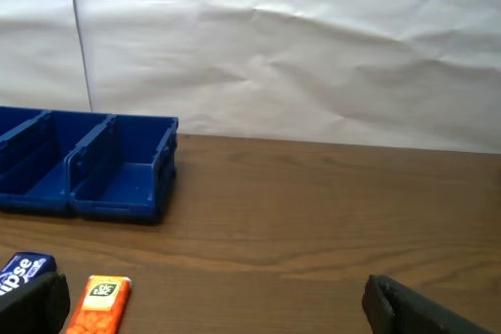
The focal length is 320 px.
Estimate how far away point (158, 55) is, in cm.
54.2
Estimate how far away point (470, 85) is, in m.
0.545
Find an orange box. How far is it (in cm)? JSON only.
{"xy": [94, 322], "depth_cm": 25.2}
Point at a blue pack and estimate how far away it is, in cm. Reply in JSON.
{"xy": [29, 264], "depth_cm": 28.6}
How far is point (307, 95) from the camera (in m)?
0.567
